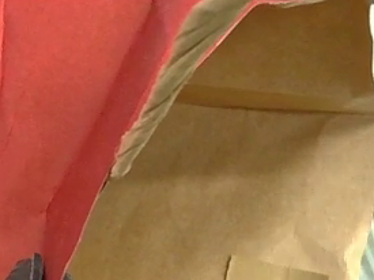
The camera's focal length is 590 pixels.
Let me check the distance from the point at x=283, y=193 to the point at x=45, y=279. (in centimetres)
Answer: 13.7
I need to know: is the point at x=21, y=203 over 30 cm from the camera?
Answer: No.
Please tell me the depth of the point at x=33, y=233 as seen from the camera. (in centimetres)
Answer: 15.9
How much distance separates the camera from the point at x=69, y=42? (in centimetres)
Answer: 17.6
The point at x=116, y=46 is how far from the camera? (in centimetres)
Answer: 17.5
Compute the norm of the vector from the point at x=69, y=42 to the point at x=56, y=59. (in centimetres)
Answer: 0.6
